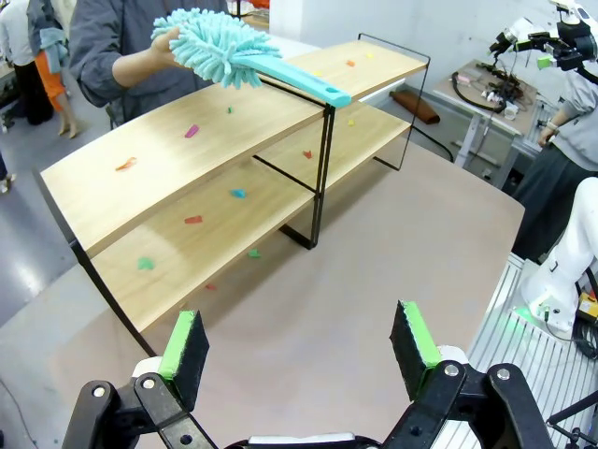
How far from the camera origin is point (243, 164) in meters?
0.69

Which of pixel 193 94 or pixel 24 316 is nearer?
pixel 193 94

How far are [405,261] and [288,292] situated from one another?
277 millimetres

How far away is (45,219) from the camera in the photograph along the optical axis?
1.79m

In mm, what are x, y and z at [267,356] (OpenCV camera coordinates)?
(-60, 228, 578)

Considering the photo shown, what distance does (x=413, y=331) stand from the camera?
11.6 centimetres

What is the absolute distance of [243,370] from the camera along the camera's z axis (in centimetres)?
55.6

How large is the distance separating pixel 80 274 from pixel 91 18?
1.22m

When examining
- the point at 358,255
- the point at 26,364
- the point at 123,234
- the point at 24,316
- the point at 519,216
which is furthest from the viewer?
the point at 24,316

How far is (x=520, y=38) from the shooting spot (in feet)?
4.32

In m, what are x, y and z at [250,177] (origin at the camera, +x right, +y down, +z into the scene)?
(-0.099, -0.104, 0.661)

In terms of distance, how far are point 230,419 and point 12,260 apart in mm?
1980

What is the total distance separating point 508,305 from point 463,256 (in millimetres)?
264

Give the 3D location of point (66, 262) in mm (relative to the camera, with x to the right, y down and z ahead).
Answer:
(-1330, 185, 1598)

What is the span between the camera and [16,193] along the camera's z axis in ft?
6.36

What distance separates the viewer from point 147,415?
8.3cm

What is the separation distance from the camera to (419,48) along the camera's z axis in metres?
3.10

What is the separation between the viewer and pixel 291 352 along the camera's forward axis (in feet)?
1.93

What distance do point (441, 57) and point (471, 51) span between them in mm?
342

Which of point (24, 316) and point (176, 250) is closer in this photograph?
point (176, 250)

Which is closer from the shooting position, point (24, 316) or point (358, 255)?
point (358, 255)

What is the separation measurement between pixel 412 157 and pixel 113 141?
87.8cm

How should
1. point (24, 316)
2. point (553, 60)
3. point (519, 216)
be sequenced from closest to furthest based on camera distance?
point (553, 60), point (519, 216), point (24, 316)
